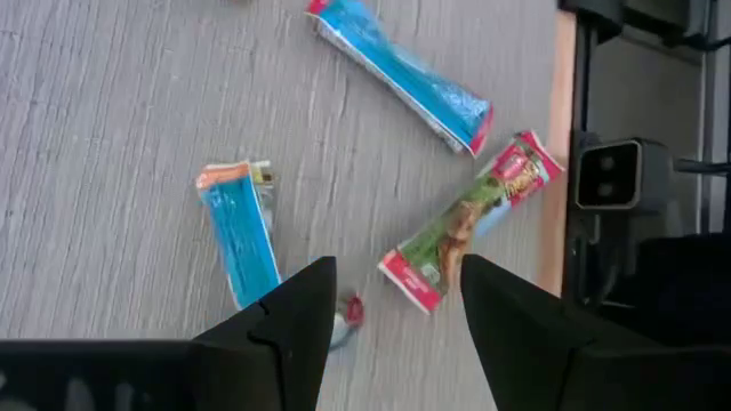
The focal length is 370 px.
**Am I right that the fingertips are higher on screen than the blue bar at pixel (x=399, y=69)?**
No.

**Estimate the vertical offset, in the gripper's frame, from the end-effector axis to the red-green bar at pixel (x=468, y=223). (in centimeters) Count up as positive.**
-3.4

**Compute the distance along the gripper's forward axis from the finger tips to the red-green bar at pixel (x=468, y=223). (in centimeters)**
12.3

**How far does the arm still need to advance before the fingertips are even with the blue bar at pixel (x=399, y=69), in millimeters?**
152

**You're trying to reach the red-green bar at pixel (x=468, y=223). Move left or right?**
right

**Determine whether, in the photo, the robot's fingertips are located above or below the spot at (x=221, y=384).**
Above.

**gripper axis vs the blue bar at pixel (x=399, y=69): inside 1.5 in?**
No.

